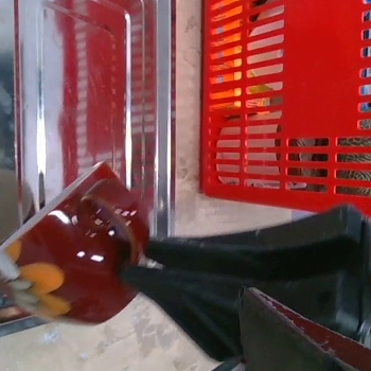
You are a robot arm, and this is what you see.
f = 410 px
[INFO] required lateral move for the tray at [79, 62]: Left.
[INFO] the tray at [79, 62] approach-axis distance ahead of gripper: 10.6 inches.
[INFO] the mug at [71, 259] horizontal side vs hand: Left.
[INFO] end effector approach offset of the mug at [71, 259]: 2.2 inches.
